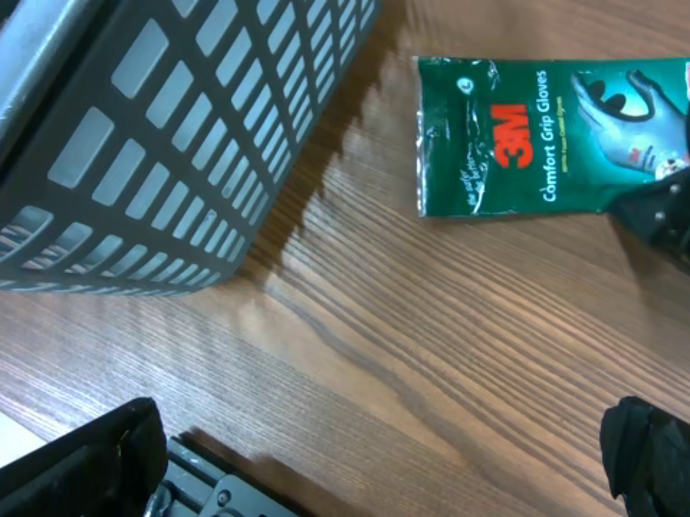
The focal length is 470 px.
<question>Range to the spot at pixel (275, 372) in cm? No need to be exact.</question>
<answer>37 centimetres</answer>
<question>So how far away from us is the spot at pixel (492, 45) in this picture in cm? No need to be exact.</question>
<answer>41 centimetres</answer>
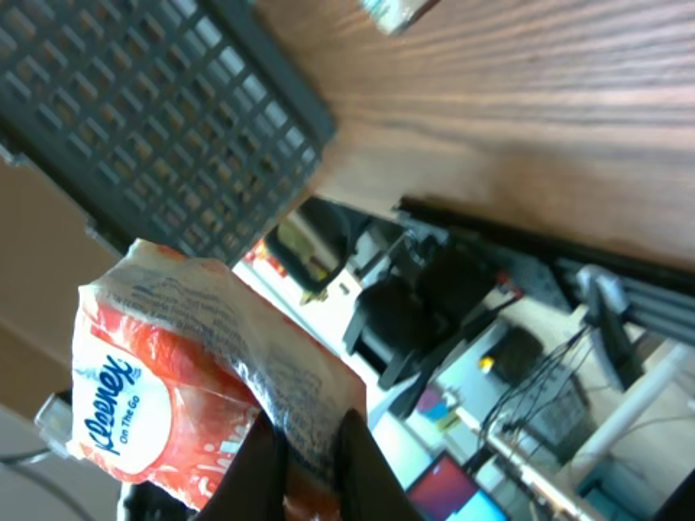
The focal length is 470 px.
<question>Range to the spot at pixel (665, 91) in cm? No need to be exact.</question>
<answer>22 centimetres</answer>
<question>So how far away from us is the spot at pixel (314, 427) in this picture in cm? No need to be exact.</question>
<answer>9 centimetres</answer>
